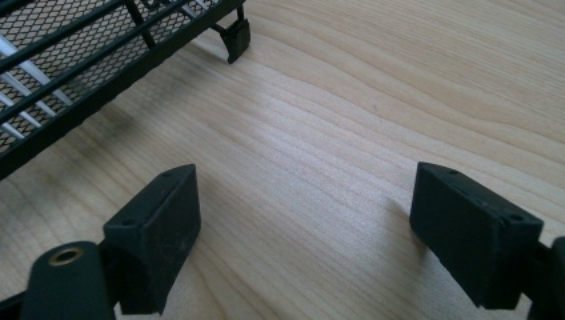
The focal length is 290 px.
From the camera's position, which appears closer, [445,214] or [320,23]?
[445,214]

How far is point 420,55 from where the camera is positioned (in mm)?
157

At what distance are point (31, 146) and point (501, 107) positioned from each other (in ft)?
0.660

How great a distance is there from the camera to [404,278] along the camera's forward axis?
0.111m

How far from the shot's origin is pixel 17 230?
0.422 ft

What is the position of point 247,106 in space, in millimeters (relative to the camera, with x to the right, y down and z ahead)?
(-18, -28, 150)

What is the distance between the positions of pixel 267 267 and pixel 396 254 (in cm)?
5.2

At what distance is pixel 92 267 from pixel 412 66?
0.163 metres

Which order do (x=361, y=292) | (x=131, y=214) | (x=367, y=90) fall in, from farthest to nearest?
1. (x=367, y=90)
2. (x=361, y=292)
3. (x=131, y=214)

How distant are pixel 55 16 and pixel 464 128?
0.720ft

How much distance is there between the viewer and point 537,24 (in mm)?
162

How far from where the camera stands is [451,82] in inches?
5.86

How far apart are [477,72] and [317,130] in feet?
0.294

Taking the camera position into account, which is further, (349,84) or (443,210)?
(349,84)

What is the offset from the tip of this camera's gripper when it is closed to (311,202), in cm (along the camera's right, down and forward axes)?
(0.4, 1.2, 1.4)

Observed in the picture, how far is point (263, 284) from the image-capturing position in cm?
11.2

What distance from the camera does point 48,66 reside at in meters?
0.141

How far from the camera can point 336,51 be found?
0.164m

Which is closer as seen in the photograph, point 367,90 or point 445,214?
point 445,214

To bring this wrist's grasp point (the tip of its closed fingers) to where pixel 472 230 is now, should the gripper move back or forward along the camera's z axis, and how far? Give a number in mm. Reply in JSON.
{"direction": "back", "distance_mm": 43}

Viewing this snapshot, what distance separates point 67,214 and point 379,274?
137 millimetres

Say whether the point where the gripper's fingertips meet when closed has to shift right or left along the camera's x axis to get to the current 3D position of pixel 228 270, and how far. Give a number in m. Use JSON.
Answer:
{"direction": "left", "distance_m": 0.030}

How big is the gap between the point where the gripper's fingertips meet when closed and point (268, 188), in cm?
2.4

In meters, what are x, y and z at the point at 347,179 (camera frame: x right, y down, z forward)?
(0.029, 0.009, 0.130)

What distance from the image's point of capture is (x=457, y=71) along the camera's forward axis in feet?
0.493

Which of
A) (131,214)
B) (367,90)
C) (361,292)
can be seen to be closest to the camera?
(131,214)

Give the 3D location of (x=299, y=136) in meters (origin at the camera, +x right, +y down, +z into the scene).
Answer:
(0.008, -0.011, 0.141)
